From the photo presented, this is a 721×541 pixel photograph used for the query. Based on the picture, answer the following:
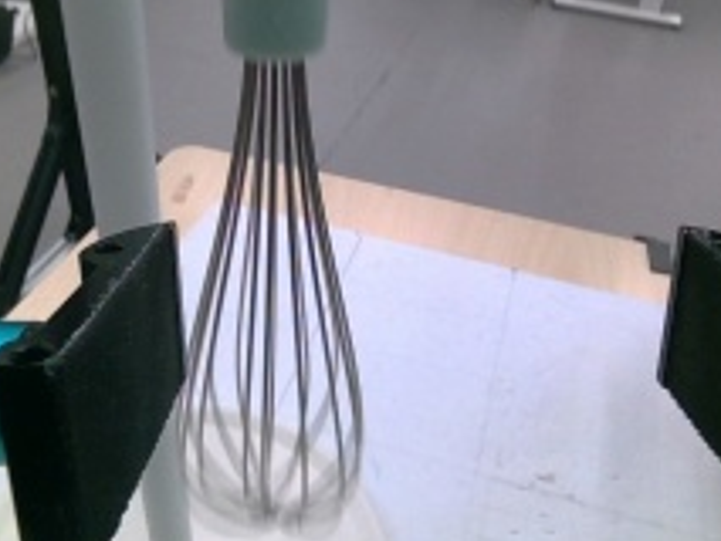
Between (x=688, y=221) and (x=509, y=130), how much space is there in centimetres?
54.4

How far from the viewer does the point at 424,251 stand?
58.6cm

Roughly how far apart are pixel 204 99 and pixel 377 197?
1518mm

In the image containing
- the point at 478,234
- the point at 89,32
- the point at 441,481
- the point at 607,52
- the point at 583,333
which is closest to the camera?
the point at 89,32

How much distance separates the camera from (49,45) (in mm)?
1281

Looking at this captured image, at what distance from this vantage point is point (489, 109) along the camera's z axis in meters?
2.158

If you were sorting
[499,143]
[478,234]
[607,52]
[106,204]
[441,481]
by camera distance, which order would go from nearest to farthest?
[106,204] < [441,481] < [478,234] < [499,143] < [607,52]

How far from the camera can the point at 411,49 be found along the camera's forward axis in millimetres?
2454

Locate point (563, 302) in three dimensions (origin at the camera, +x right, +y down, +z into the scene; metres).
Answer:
(0.152, 0.024, 0.553)

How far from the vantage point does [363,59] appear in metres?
2.357

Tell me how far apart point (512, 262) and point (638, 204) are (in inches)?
53.36

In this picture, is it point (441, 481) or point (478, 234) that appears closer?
point (441, 481)

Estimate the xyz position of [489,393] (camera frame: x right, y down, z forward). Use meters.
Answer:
(0.082, 0.079, 0.478)

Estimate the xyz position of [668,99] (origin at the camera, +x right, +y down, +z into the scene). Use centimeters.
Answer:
(98.3, -54.8, 233.0)

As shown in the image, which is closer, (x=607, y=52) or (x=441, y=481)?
(x=441, y=481)

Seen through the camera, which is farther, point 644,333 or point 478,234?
point 478,234

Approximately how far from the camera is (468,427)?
1.489 ft

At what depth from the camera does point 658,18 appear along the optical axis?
112.22 inches

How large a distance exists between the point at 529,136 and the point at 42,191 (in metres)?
1.293

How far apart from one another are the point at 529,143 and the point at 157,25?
1297mm

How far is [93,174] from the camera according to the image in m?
0.200

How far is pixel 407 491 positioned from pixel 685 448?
0.587 ft

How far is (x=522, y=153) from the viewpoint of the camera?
6.487 ft
